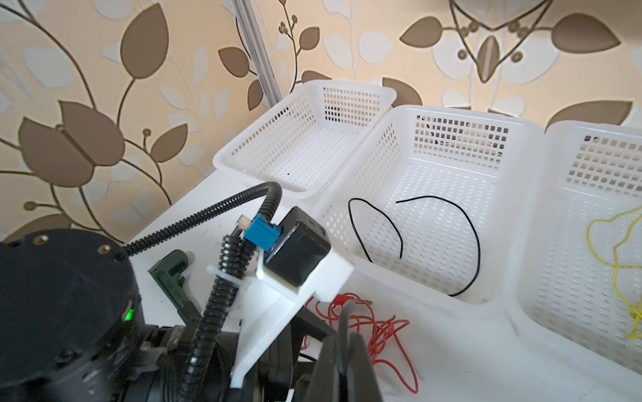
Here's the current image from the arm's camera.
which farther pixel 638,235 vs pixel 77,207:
pixel 77,207
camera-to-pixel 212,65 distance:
73 cm
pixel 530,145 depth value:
41 cm
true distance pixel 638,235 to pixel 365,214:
39 cm
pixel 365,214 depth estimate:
50 cm
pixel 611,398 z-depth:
28 cm
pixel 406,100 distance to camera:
62 cm
